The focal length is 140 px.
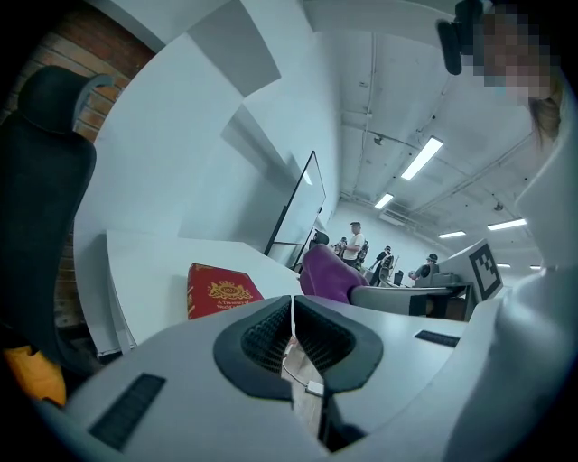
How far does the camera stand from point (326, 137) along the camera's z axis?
1.639 m

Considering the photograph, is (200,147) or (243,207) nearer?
(200,147)

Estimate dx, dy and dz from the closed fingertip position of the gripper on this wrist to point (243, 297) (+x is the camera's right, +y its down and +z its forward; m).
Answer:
(-0.117, 0.107, 0.180)

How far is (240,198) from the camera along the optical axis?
1006 mm

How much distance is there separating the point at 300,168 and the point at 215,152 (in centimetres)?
87.3

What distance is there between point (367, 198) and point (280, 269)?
467.3 cm

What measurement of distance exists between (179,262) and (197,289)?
0.208m

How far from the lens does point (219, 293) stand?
259 millimetres

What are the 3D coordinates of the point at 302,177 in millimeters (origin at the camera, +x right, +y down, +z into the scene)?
(110, -441, 1113)

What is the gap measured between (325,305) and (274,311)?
35mm

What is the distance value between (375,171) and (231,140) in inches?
143.75

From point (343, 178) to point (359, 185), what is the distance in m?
0.651

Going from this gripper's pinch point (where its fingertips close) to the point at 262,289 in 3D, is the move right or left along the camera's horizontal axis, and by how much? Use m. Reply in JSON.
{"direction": "left", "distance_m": 0.109}

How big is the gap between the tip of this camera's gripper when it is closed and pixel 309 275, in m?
0.047

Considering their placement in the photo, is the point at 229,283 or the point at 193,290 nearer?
the point at 193,290

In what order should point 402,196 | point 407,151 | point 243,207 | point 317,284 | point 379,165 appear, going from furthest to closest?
point 402,196 > point 379,165 > point 407,151 > point 243,207 > point 317,284

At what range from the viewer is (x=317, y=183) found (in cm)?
153.2

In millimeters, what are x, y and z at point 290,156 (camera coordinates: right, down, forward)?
(3, -622, 1086)

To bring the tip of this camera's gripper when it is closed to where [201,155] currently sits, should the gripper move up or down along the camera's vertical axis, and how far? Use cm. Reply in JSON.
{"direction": "up", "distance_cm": 35.7}

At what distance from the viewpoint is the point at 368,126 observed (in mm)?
1842

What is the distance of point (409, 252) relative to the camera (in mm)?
3812

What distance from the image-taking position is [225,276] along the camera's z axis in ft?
1.098

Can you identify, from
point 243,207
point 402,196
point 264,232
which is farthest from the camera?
point 402,196

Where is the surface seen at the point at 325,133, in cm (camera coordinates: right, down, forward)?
(47.3, -127.0, 157.1)

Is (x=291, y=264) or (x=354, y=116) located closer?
(x=354, y=116)

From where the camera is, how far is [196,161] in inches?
17.97

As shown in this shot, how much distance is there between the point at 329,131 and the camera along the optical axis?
1.637m
